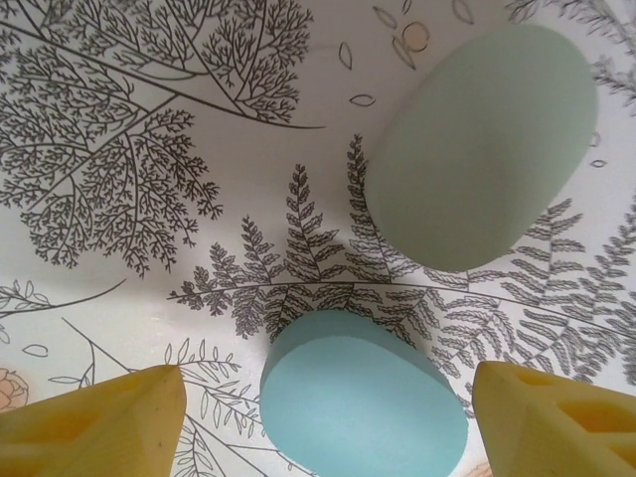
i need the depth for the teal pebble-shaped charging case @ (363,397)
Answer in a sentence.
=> In camera coordinates, the teal pebble-shaped charging case @ (363,397) has a depth of 3.9 inches.
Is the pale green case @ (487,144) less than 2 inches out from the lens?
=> no
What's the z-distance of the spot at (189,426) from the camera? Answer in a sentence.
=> Along the camera's viewing axis, the spot at (189,426) is 4.9 inches out.
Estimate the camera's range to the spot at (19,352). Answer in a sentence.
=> The estimated depth of the spot at (19,352) from the camera is 4.5 inches.
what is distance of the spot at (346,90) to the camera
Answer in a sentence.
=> The estimated depth of the spot at (346,90) from the camera is 4.2 inches.
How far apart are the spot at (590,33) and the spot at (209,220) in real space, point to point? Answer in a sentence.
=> The direct distance between the spot at (590,33) and the spot at (209,220) works out to 4.7 inches.
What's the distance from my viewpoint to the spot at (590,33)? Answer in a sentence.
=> Along the camera's viewing axis, the spot at (590,33) is 4.2 inches out.
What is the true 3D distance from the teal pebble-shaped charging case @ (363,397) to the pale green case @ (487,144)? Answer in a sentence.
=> The straight-line distance between the teal pebble-shaped charging case @ (363,397) and the pale green case @ (487,144) is 2.7 inches.
